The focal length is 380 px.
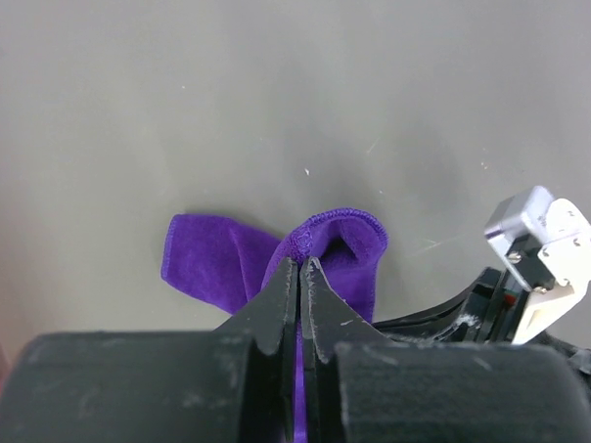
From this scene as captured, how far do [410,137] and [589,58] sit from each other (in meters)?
0.20

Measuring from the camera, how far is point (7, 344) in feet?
1.29

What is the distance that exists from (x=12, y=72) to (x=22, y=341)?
0.28m

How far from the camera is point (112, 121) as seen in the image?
400 mm

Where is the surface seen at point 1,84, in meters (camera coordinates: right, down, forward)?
(-0.314, -0.146, 0.403)

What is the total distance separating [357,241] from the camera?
0.583 ft

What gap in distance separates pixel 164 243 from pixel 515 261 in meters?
0.30

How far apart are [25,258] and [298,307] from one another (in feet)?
1.34

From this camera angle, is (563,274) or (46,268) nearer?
(563,274)

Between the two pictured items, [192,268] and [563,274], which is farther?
[192,268]

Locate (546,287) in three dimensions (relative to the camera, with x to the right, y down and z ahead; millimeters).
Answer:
(122, 32, 183)

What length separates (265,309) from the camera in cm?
9.4

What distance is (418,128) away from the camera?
393 mm

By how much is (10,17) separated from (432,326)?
51.3 centimetres

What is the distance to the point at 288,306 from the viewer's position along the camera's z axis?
97 millimetres

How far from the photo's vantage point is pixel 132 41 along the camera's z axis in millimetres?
402

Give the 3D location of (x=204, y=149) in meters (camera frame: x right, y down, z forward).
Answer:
(-0.095, -0.075, 0.397)

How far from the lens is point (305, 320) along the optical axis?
0.09 m

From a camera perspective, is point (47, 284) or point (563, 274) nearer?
point (563, 274)

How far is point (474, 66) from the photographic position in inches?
15.49

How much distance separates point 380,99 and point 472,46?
112 mm
